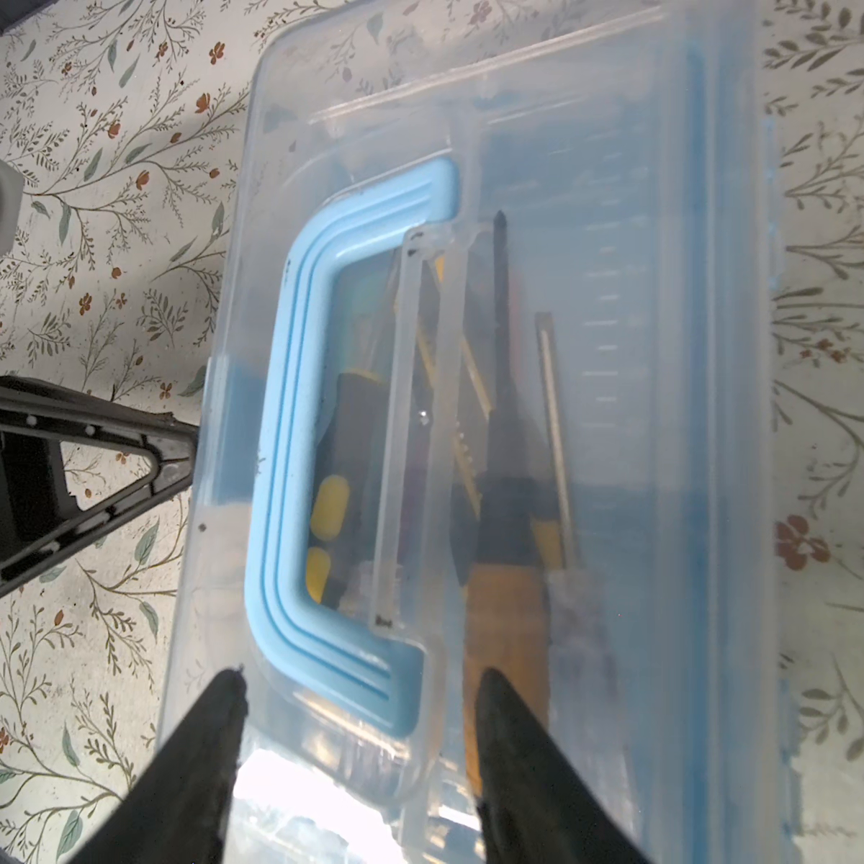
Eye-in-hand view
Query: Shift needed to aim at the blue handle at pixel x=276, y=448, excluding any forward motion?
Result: Shift it 0.023 m left and 0.018 m up.
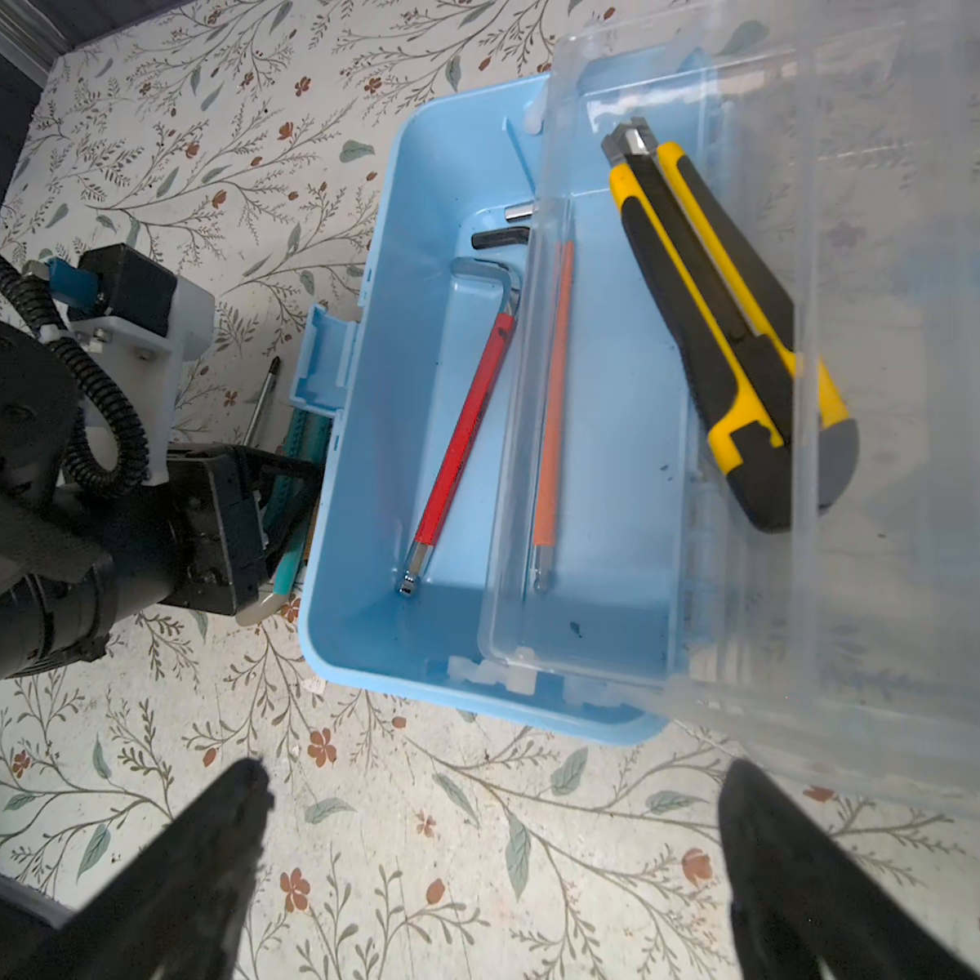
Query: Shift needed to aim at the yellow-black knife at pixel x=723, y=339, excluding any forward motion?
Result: Shift it 0.076 m right and 0.045 m up.
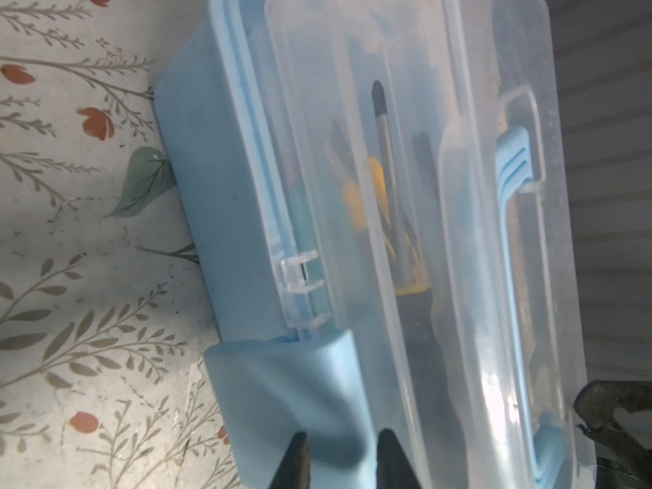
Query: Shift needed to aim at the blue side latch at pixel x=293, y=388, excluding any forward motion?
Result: Shift it 0.013 m left and 0.012 m up.
